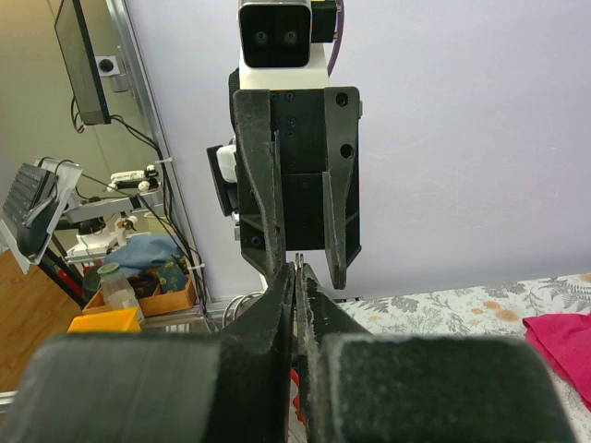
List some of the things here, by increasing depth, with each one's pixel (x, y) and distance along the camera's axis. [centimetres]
black webcam: [274, 33]; 21.2 cm
pink cloth: [564, 340]; 59.0 cm
black monitor: [71, 29]; 59.6 cm
black keyboard: [31, 185]; 71.7 cm
clear plastic jar: [118, 293]; 80.9 cm
blue cloth: [141, 252]; 104.4 cm

